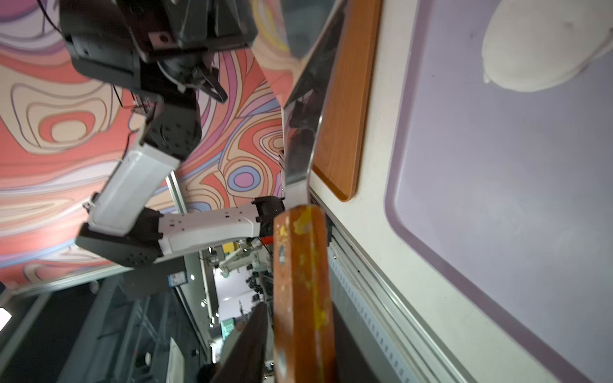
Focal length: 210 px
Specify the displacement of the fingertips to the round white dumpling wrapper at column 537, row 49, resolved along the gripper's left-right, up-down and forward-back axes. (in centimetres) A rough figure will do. 15 right, 10 up and 9 forward
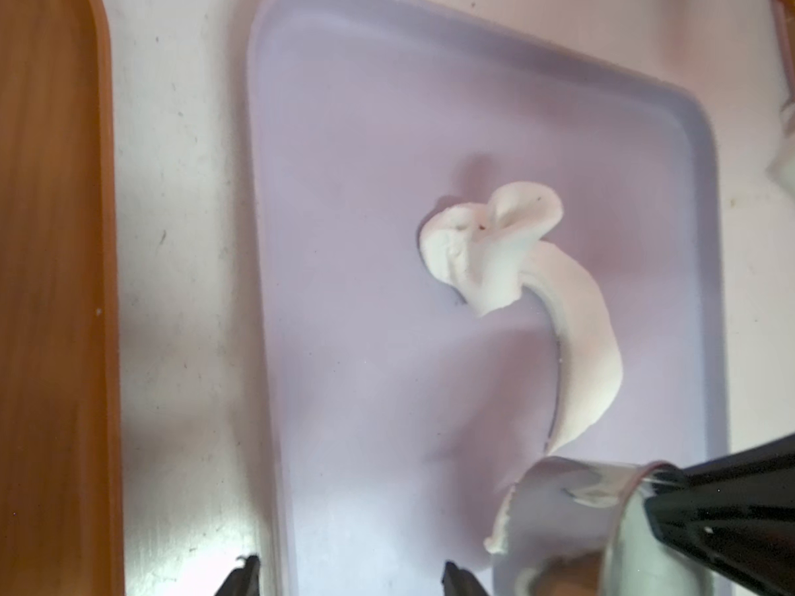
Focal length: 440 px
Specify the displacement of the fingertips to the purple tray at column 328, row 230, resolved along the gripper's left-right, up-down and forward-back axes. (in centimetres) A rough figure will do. 1 left, 5 up and 9 forward
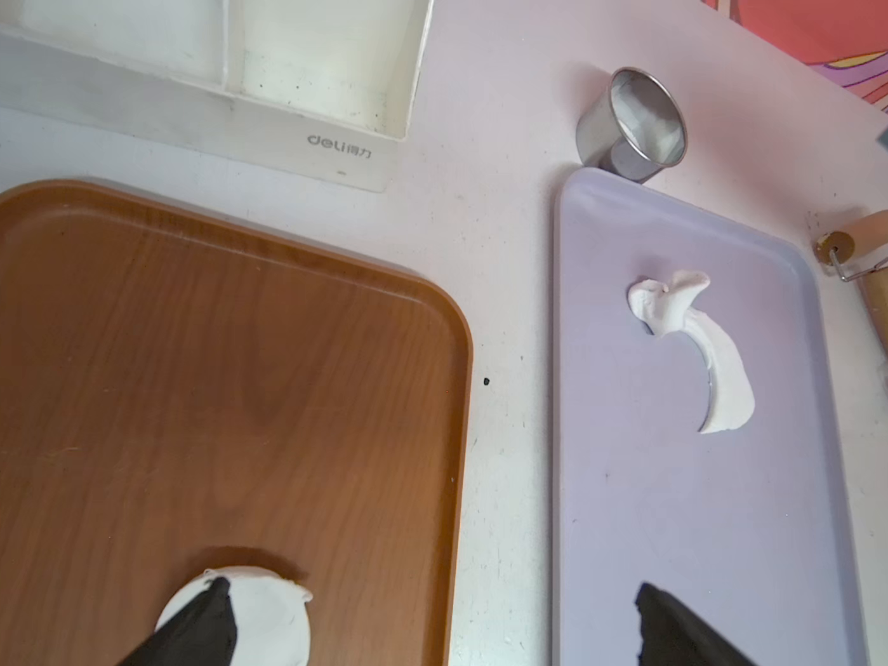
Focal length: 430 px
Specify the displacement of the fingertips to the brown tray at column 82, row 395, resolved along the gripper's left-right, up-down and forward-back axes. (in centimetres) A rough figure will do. 15 left, 0 up and 9 forward
